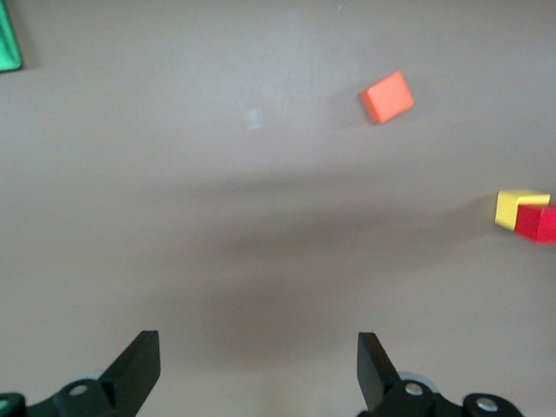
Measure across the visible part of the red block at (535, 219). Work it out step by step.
Physical size: about 5.2 cm
Endpoints: (535, 205), (535, 242)
Apparent size = 242 - 205 = 37 px
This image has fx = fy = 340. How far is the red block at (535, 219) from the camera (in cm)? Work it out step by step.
Depth = focal length * physical size / apparent size = 340 * 5.2 / 37 = 47.8 cm
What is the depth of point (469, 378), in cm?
62.9
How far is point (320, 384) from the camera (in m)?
0.626
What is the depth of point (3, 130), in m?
0.504
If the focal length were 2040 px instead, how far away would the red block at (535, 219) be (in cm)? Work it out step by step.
Depth = focal length * physical size / apparent size = 2040 * 5.2 / 37 = 286.7 cm
